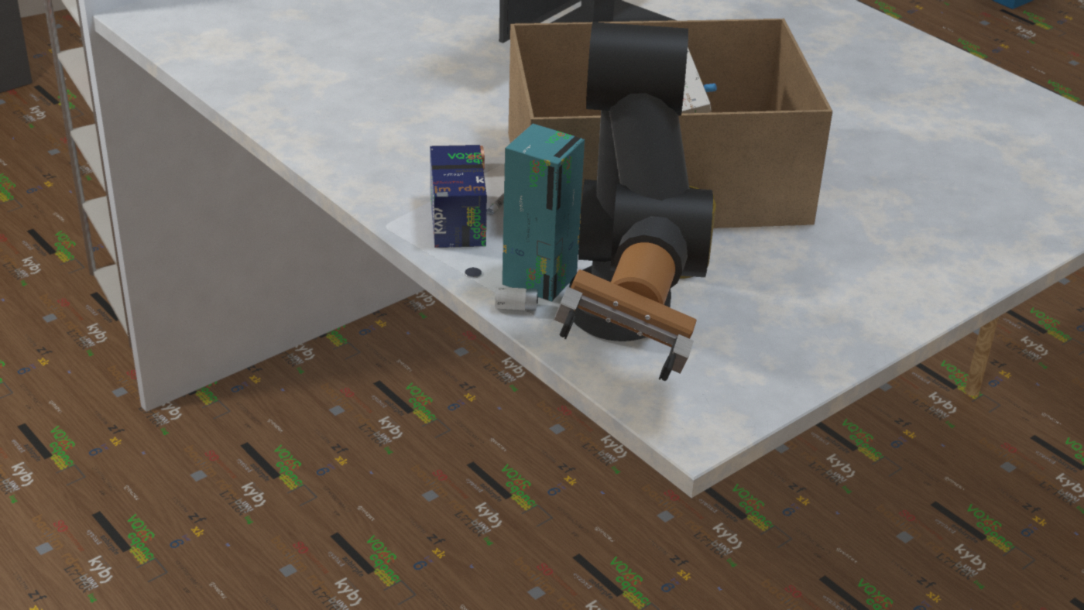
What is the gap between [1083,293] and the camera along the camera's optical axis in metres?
3.38

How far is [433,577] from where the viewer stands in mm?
2653

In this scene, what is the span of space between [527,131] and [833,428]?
1.35 meters

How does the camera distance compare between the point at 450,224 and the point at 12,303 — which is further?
the point at 12,303

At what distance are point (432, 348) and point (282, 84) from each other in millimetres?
939

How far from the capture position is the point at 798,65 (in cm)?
209.8

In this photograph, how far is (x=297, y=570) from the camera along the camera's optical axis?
8.714 ft

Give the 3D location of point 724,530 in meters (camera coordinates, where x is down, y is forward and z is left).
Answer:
(0.396, 2.766, -0.320)

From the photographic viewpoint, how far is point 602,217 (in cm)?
177.8

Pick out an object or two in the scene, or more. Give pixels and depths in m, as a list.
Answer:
- box (457,196): 1.954 m
- battery (495,205): 2.064 m

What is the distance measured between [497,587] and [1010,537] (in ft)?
2.99

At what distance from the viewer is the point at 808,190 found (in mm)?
2035

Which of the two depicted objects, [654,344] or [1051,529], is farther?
[1051,529]

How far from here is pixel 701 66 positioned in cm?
220.1

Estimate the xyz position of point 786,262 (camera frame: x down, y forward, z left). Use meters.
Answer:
(-0.054, 1.997, -0.310)

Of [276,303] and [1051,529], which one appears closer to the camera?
[1051,529]

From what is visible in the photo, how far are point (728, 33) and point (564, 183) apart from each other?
1.561ft

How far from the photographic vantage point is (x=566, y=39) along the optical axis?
215.3 centimetres
